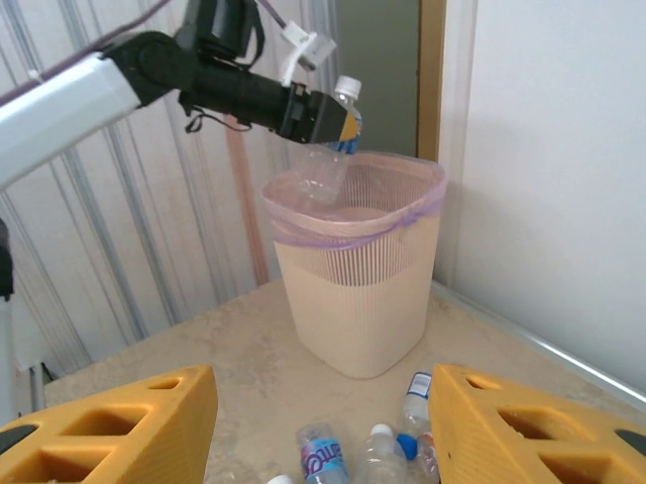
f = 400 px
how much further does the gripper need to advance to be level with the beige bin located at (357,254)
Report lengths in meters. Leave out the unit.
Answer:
0.384
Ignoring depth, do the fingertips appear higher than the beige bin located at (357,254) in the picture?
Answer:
no
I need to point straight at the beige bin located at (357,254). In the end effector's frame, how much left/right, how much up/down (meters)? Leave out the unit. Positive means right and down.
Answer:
[0.043, 0.177]
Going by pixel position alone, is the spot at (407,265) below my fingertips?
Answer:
no
